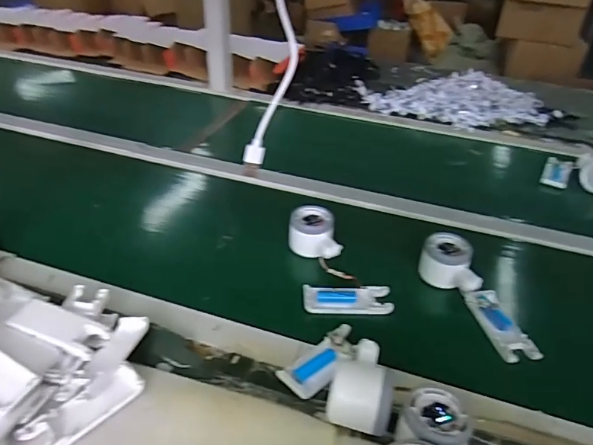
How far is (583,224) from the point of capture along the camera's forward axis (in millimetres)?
856

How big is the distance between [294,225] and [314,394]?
0.245 metres

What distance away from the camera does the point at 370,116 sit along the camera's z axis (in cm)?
105.6

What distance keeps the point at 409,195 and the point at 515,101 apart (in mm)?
325

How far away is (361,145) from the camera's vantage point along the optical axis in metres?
1.175

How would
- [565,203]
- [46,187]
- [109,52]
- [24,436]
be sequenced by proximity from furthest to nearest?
[109,52], [565,203], [46,187], [24,436]

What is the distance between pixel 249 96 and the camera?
3.585 feet

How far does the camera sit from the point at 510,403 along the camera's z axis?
474 mm

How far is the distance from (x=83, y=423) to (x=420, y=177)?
0.880 m

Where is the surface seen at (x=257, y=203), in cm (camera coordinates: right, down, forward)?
(-7.5, -3.6, 89.3)

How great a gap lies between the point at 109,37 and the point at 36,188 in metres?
0.685

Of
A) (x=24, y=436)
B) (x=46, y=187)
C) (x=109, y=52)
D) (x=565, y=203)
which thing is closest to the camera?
(x=24, y=436)

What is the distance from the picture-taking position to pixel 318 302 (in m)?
0.556

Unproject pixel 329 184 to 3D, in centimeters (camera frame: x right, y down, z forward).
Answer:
(8.9, -10.4, 124.7)

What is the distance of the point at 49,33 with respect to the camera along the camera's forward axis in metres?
1.307

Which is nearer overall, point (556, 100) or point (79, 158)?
point (79, 158)

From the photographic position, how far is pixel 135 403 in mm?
436

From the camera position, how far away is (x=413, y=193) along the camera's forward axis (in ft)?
3.654

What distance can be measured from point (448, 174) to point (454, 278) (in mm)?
502

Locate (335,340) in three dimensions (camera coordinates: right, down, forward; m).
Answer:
(0.042, 0.128, 0.502)

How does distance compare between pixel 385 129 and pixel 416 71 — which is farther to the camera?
pixel 416 71

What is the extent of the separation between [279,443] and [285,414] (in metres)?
0.029

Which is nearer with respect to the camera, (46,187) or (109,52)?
(46,187)
